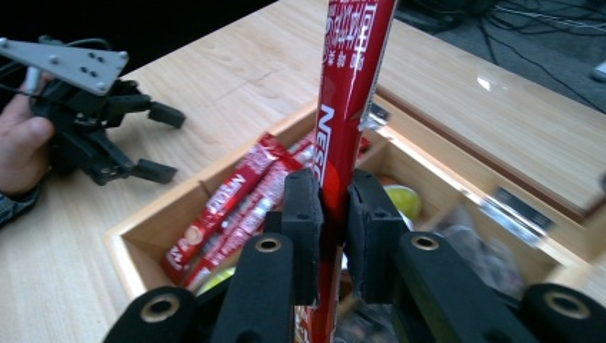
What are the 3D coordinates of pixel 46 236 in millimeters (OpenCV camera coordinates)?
(-262, 66, 315)

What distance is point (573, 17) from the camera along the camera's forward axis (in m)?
1.516

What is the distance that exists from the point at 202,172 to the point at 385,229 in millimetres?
202

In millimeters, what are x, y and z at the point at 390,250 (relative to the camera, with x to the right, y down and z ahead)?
(22, 19, 75)

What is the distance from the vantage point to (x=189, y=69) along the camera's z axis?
18.02 inches

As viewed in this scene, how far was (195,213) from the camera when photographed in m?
0.260

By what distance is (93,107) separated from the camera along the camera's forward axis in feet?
0.910

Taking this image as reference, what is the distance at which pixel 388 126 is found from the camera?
0.261 meters

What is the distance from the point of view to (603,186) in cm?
29.3

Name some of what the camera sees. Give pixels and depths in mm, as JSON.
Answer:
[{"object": "red sachet", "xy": [350, 93], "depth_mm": 79}]

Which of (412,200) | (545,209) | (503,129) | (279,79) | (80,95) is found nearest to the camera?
(545,209)

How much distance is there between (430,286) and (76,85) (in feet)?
1.000

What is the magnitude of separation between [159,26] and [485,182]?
99.7cm

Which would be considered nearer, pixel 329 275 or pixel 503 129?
pixel 329 275

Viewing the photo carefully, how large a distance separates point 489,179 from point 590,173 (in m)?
0.176

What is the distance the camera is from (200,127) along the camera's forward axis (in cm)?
38.5

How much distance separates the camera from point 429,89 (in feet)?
1.269

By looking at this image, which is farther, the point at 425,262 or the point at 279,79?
the point at 279,79
